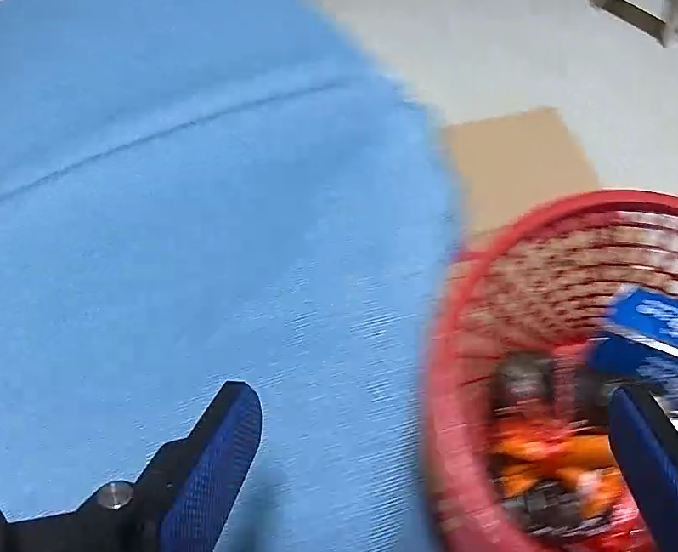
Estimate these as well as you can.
1. Please report the distance between the lens and pixel <356, 301>.
1. 3.8 inches
2. 8.3 inches
3. 1.7 inches
4. 0.8 inches
2
2. pixel <299, 241> vs pixel <565, 228>, which is further away
1. pixel <565, 228>
2. pixel <299, 241>
1
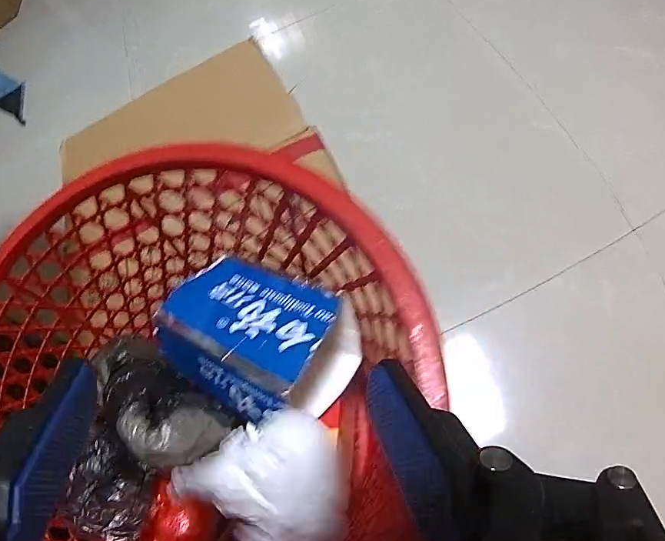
3. Please report the distance between the lens and pixel <433, 241>.
1. 30.2 inches
2. 18.7 inches
3. 11.5 inches
1
4. pixel <2, 305> vs pixel <394, 25>, which is further away
1. pixel <2, 305>
2. pixel <394, 25>
2
